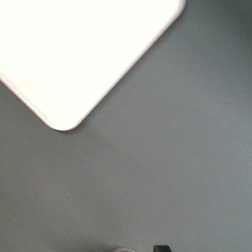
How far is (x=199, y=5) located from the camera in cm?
43.8

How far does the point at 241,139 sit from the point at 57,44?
0.299m

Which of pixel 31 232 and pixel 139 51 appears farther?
pixel 31 232

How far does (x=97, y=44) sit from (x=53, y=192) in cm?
24.3

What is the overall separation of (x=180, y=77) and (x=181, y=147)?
99mm

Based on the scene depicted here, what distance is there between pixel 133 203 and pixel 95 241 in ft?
0.308

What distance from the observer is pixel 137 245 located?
0.487 metres

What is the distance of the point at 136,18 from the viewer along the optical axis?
1.459 ft

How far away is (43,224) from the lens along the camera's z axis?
49.8cm

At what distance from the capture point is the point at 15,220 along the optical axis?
502mm

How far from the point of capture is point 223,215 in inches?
18.48

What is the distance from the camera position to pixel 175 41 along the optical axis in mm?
446

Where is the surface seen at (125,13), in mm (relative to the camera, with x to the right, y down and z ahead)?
(-2, -158, 445)

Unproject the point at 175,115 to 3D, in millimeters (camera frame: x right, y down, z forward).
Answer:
(70, -15, 458)

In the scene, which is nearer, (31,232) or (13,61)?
(13,61)

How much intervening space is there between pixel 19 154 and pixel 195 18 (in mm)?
332

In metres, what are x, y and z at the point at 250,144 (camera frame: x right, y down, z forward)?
(0.171, 0.027, 0.454)

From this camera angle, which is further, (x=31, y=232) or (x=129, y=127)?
(x=31, y=232)

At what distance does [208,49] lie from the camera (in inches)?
17.48

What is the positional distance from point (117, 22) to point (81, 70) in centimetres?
8.4

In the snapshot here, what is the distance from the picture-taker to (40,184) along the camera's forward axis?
490 mm
